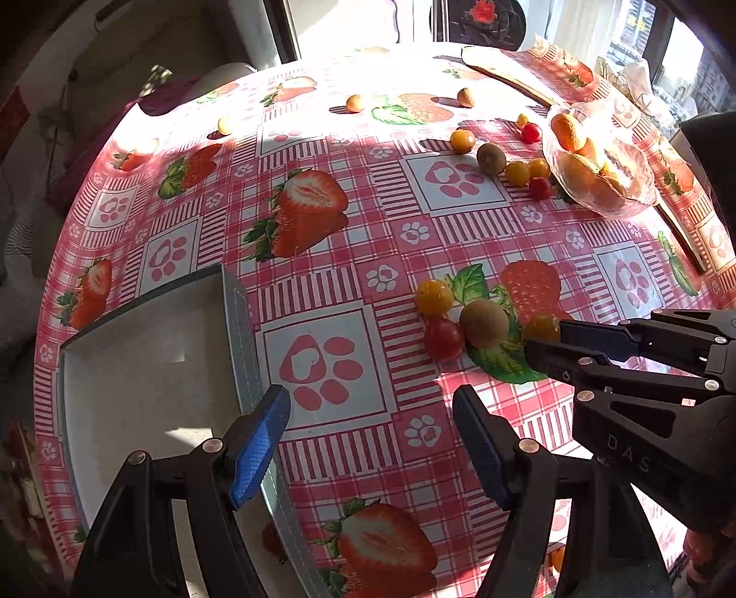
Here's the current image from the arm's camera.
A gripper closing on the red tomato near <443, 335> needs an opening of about 2.1 centimeters.
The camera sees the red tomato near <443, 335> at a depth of 14.3 centimeters.
